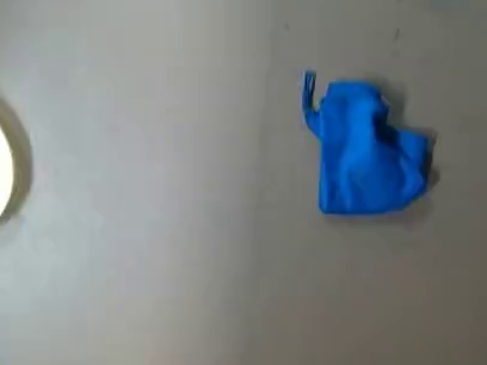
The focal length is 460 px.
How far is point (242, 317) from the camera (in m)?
0.58
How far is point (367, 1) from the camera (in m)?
0.49
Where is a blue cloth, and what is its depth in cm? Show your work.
Location: (375, 161)
Opposite edges: (358, 82), (380, 212)
Span in pixels = sqrt((380 - 358)^2 + (212 - 82)^2) = 132 px
Physical span: about 14.4 cm
Depth = focal length * physical span / span in pixels = 460 * 14.4 / 132 = 50.2 cm
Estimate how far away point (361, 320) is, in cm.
57.6
